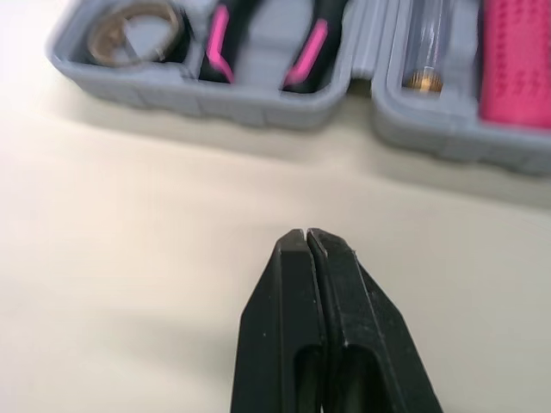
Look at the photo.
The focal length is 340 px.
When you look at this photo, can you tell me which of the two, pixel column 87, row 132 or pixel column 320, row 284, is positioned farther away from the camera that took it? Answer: pixel column 87, row 132
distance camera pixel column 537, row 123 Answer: 10.2 cm
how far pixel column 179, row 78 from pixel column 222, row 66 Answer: 1.6 cm
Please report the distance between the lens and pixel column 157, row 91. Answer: 12.6 cm
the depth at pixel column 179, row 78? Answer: 12.3 cm
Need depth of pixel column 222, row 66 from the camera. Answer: 12.3 cm
